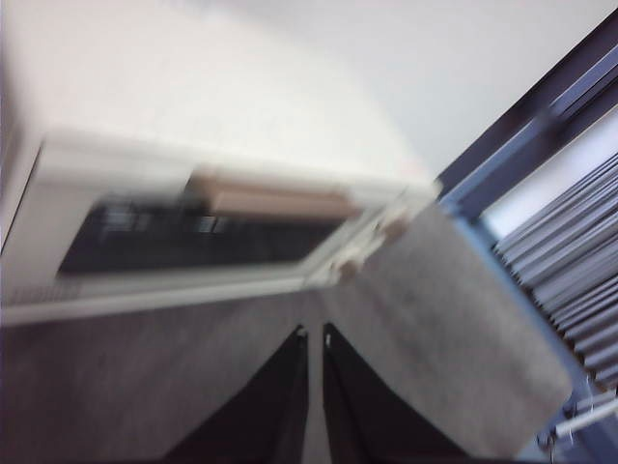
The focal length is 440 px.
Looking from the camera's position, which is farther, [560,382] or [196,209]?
[560,382]

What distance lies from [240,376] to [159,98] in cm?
26.6

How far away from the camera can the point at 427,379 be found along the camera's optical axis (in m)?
0.584

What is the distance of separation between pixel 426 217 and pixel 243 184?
0.731 meters

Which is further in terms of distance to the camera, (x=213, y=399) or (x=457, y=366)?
(x=457, y=366)

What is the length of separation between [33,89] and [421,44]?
1040mm

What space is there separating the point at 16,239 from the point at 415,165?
34.0 cm

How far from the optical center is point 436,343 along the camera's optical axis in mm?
654

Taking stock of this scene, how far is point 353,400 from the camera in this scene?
8.1 cm

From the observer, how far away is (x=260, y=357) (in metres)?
0.435

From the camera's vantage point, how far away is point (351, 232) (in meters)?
0.430

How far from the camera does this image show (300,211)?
0.938 ft

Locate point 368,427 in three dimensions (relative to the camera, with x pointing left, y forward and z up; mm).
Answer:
(-9, 73, -32)

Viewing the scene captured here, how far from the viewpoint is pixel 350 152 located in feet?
1.177

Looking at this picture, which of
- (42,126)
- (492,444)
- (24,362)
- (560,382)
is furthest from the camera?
(560,382)

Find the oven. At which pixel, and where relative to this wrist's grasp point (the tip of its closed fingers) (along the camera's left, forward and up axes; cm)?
(192, 208), offset (7.9, 15.3, 4.5)

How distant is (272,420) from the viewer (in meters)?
0.075

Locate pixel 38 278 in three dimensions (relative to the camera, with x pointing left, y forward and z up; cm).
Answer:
(17.0, 27.0, -2.8)
